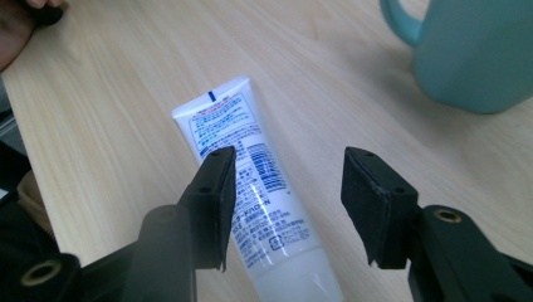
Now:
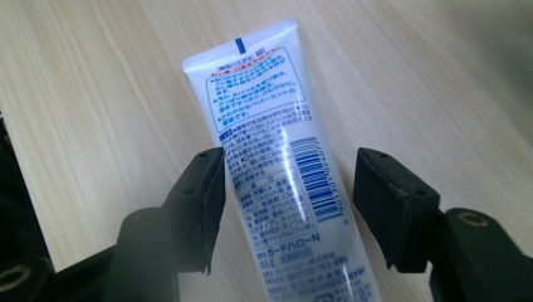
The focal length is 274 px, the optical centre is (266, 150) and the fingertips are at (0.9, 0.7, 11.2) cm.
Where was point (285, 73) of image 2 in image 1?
[242, 107]
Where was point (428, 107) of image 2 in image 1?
[343, 120]
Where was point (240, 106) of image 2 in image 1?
[213, 131]
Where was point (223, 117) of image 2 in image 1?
[201, 140]
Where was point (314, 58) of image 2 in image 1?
[264, 99]
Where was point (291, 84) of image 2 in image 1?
[245, 113]
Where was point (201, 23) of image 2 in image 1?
[184, 85]
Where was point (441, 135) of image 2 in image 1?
[356, 136]
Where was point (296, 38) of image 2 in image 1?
[248, 86]
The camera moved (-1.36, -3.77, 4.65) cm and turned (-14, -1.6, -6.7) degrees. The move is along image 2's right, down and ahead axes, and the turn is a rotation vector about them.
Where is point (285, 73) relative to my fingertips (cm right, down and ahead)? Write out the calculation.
Match in image 1: (242, 107)
Lens distortion: small
Corrected for the turn = (242, 107) rotated by (14, 1.6, 6.7) degrees = (258, 32)
Parallax in y = 32 - 73 = -41 px
Pixels from centre = 32 - 150 = -118 px
Depth = (focal length · move down - pixels from centre · move ahead) / parallax = (274 · (-3.77) - (-118) · 4.65) / (-41) = (-1032.98 - (-548.7)) / (-41) = -484.28 / (-41) = 11.8 cm
Right of the camera = (x - centre x) · depth / focal length = (285 - 266) · 11.8 / 274 = 0.8 cm
Down from the camera = (y - centre y) · depth / focal length = (73 - 150) · 11.8 / 274 = -3.3 cm
Offset = (right, down, depth) - fingertips = (0.8, -3.3, 11.8) - (0.9, 0.7, 11.2) = (-0.1, -4.0, 0.6) cm
Between the fingers? no
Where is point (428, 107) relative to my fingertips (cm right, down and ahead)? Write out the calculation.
Match in image 1: (343, 120)
Lens distortion: small
Corrected for the turn = (343, 120) rotated by (14, 1.6, 6.7) degrees = (363, 59)
Parallax in x = 363 - 428 = -65 px
Pixels from centre = 363 - 266 = 97 px
Depth = (focal length · move right - pixels from centre · move ahead) / parallax = (274 · (-1.36) - 97 · 4.65) / (-65) = (-372.64 - 451.05) / (-65) = -823.69 / (-65) = 12.7 cm
Right of the camera = (x - centre x) · depth / focal length = (428 - 266) · 12.7 / 274 = 7.5 cm
Down from the camera = (y - centre y) · depth / focal length = (107 - 150) · 12.7 / 274 = -2.0 cm
Offset = (right, down, depth) - fingertips = (7.5, -2.0, 12.7) - (0.9, 0.7, 11.2) = (6.6, -2.7, 1.5) cm
Between the fingers? no
